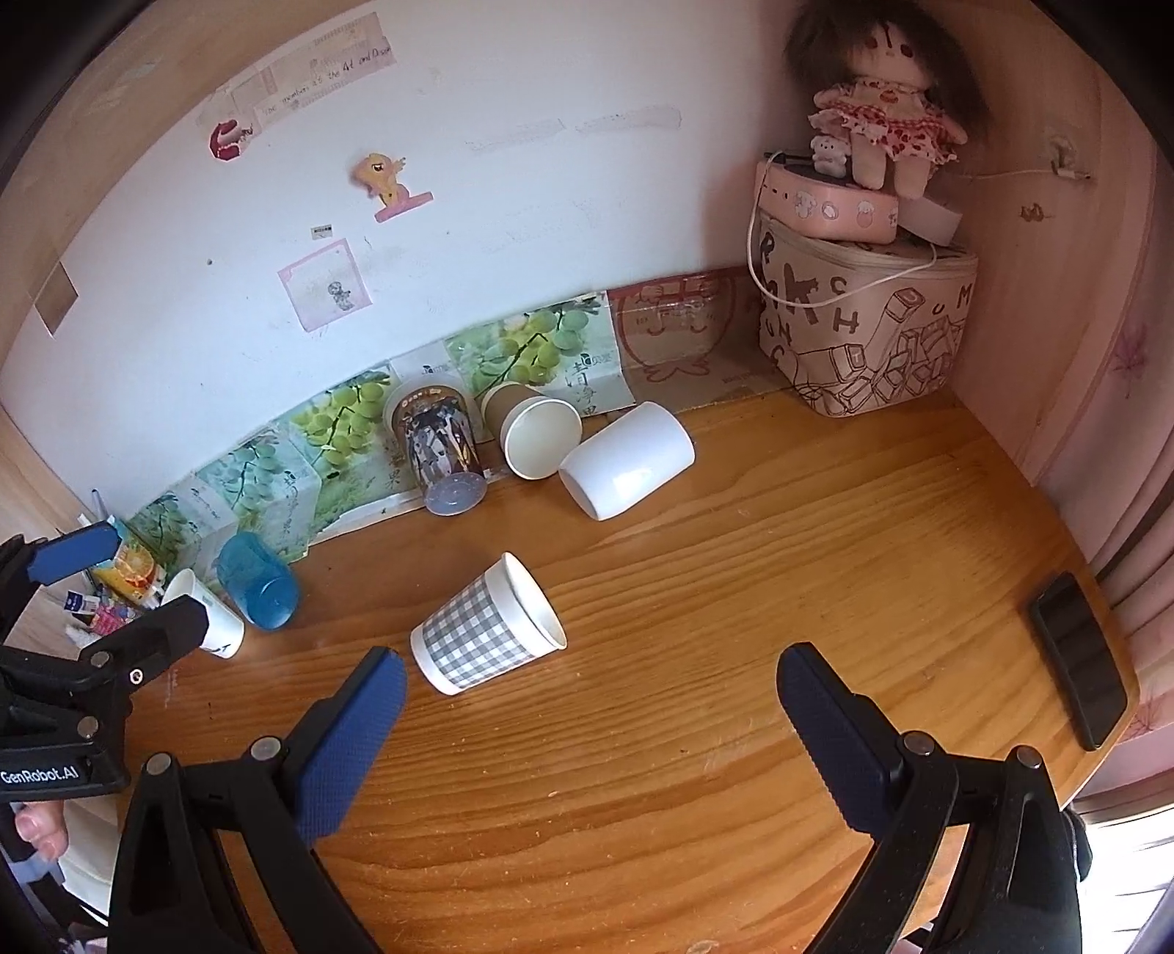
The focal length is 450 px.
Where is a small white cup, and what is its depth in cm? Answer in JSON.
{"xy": [223, 634], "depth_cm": 32.3}
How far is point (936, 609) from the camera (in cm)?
25.2
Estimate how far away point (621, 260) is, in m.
0.360
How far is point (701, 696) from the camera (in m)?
0.260
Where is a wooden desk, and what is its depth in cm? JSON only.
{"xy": [734, 587], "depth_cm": 30.0}
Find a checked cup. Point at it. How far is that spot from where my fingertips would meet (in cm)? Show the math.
Where the fingertips would meet: at (598, 641), depth ~ 12.9 cm
Checked cup: at (484, 638), depth ~ 25.0 cm
Forward = object depth - fingertip depth = 25.0 - 12.9 = 12.1 cm
Right of the fingertips ~ -6.5 cm
Down from the fingertips ~ 3.3 cm
Total distance = sqrt(forward**2 + right**2 + down**2) = sqrt(12.1**2 + (-6.5)**2 + 3.3**2) = 14.1 cm
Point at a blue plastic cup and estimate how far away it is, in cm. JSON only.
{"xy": [257, 581], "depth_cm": 31.8}
